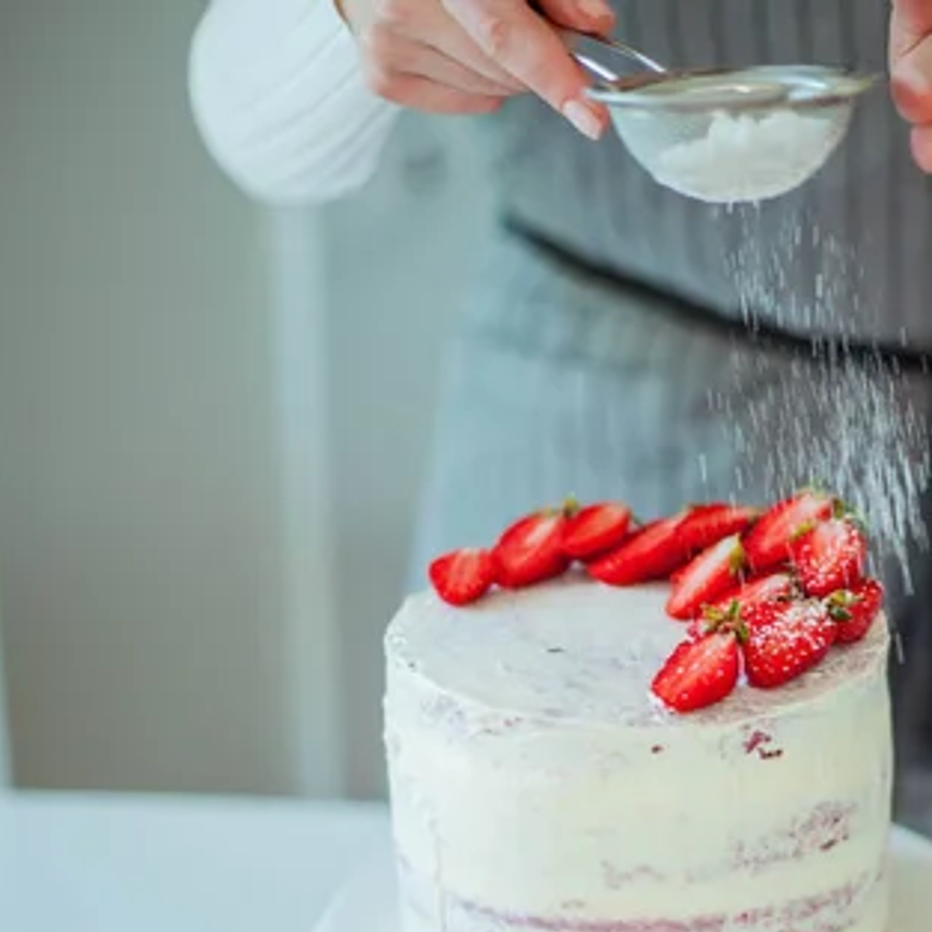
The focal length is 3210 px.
> In this picture, how far from the camera is the metal sieve?
0.946 metres
> Estimate the true distance between the metal sieve seen at (722, 120) and the point at (614, 885).
0.231 metres
> How distant is the point at (463, 674) from the point at (751, 564)?
0.109 metres
> Tell me the distance from the camera to the point at (805, 114).
0.951 metres
> Estimate depth: the point at (463, 674).
0.986 metres
> Along the viewing direction, how far away is the point at (614, 885)?
0.968 metres
> distance from camera to the point at (751, 564)?
1.039 metres
